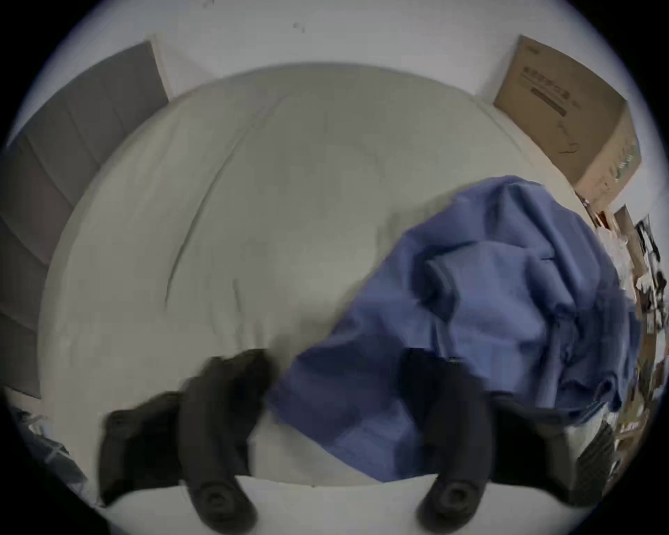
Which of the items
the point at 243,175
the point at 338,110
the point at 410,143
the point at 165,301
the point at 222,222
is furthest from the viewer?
the point at 338,110

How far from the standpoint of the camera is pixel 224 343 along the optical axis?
98mm

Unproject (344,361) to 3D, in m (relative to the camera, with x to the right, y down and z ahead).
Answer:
(0.005, 0.047, 0.094)

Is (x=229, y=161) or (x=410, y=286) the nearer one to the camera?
(x=410, y=286)

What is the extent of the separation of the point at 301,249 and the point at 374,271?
0.158 ft

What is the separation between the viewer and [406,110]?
0.258 meters

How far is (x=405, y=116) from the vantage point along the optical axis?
9.50 inches

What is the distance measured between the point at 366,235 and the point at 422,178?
0.094 meters

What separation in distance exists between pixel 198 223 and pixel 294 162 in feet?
0.337

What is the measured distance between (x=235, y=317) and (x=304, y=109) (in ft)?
1.005

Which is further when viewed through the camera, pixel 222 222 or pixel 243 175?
pixel 243 175

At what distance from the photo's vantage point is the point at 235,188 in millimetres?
153

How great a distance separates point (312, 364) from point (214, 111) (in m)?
0.478

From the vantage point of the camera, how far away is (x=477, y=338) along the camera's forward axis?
0.330 feet

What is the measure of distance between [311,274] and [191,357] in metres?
0.093

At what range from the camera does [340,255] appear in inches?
4.92

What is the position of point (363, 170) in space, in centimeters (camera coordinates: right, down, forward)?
(2.6, -8.8, 16.4)

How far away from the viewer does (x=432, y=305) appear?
0.119m

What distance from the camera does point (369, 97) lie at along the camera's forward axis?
281 mm

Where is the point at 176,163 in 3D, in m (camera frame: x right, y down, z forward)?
(-0.212, -0.141, 0.185)

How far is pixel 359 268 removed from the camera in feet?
0.397

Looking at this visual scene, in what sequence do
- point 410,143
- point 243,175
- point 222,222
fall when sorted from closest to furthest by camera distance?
point 222,222 < point 243,175 < point 410,143

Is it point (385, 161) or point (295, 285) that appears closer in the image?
point (295, 285)
